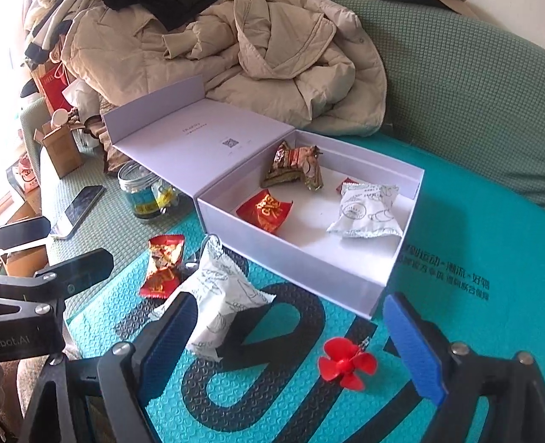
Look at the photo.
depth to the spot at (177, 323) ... 3.6 in
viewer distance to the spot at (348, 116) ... 18.9 in
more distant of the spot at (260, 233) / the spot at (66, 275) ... the spot at (260, 233)
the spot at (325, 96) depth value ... 17.5 in
